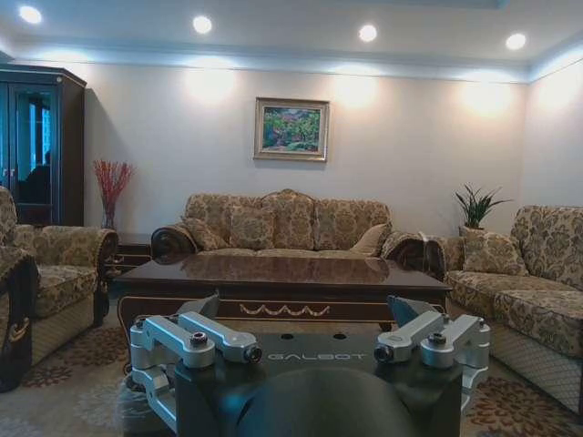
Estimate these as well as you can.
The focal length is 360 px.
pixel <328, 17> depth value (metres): 3.09
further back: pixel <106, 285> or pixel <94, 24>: pixel <94, 24>
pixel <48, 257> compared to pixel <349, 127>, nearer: pixel <48, 257>
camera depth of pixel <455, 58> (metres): 3.80
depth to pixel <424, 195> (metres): 3.92
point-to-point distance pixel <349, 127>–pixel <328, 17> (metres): 1.12
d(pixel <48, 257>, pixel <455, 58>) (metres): 4.19
